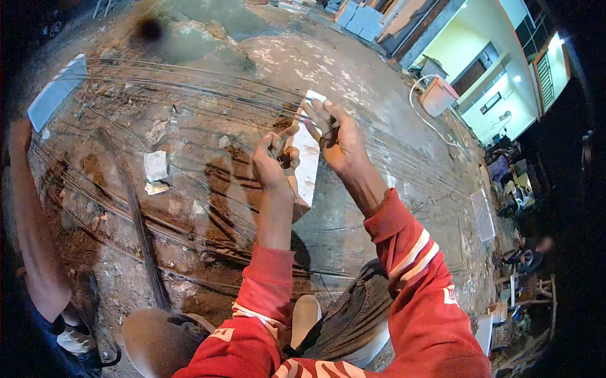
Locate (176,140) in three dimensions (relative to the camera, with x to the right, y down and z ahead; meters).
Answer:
(-0.526, -0.176, 0.697)

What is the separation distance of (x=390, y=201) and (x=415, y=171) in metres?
1.296

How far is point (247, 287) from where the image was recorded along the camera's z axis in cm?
29.2

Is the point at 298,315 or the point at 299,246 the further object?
the point at 299,246

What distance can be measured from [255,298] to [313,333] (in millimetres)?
261

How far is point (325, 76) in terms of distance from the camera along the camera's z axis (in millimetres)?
1551

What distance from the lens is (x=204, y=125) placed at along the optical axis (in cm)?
78.8

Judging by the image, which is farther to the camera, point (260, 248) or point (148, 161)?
point (148, 161)

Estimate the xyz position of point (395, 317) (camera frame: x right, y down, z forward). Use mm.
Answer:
(169, 239, 245)

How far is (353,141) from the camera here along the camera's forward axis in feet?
0.952

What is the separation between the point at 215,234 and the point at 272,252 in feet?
1.284

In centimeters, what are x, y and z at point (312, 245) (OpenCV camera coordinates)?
(5.0, 24.8, 71.7)

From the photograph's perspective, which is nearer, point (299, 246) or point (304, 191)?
point (304, 191)

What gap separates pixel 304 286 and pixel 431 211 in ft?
3.583

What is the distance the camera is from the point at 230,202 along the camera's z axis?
0.688 metres

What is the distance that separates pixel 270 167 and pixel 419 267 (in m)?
0.285

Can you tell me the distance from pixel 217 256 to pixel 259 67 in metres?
1.253

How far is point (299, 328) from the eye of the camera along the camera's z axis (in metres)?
0.506

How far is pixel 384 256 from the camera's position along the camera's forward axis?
283mm

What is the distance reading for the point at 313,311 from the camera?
0.548m

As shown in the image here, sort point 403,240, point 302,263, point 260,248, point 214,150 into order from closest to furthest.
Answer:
1. point 403,240
2. point 260,248
3. point 302,263
4. point 214,150

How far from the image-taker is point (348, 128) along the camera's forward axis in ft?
0.959

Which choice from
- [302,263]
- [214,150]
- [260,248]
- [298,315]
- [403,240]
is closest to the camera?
[403,240]
